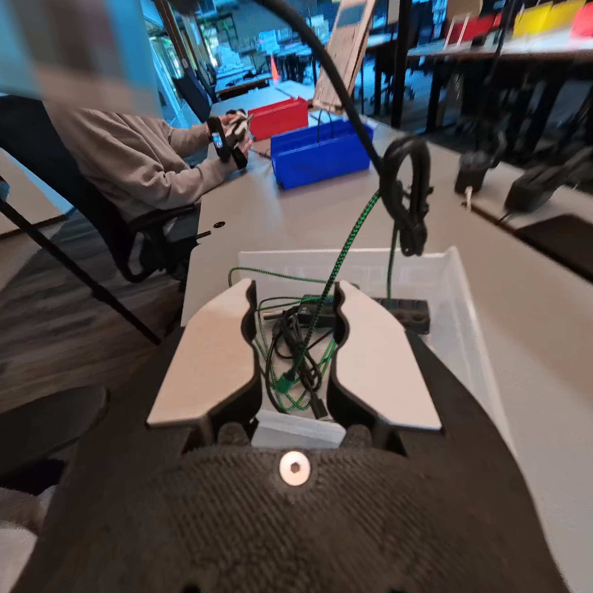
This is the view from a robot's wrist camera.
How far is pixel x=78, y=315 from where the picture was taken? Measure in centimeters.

174.9 cm

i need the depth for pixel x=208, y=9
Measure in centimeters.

467.7 cm

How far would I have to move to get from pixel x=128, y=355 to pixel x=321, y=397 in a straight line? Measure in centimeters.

148.7 cm

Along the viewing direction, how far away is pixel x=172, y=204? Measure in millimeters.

853 mm

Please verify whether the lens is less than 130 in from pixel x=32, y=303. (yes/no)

Yes

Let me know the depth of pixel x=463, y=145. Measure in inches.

91.7 in

